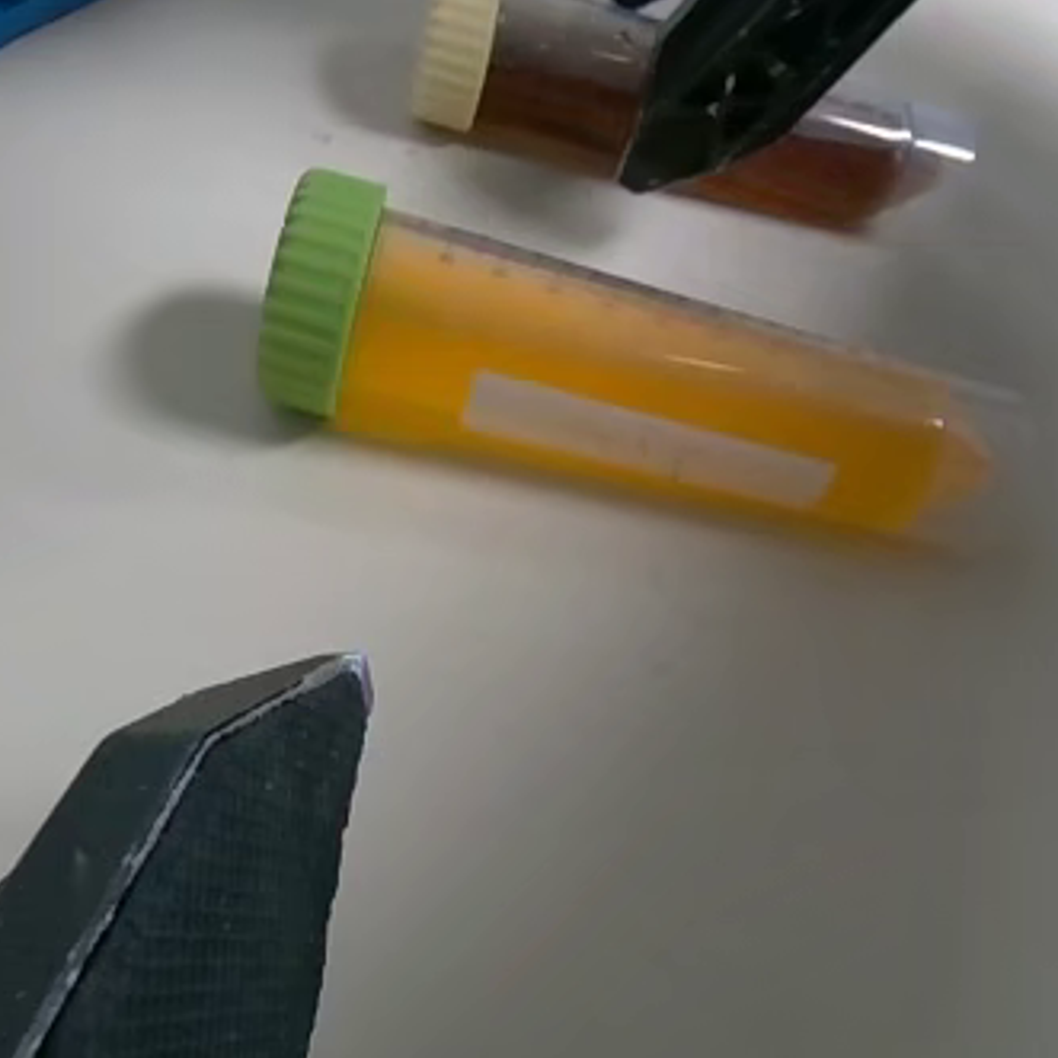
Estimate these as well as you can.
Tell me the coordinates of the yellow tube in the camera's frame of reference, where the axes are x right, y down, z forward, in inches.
(-1.2, -1.4, 7.1)
